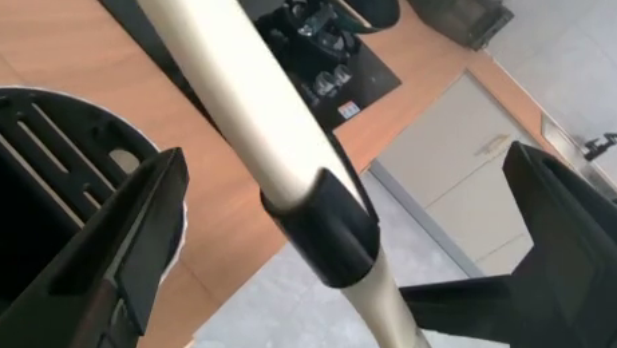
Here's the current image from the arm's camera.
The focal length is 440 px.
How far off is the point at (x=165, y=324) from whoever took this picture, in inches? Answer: 16.3 in
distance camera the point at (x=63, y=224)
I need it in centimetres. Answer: 21.3 cm
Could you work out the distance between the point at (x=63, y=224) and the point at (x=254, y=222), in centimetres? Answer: 35.1 cm
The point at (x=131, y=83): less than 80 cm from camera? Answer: yes
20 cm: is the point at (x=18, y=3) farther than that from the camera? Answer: yes
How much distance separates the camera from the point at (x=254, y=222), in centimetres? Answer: 55.9 cm
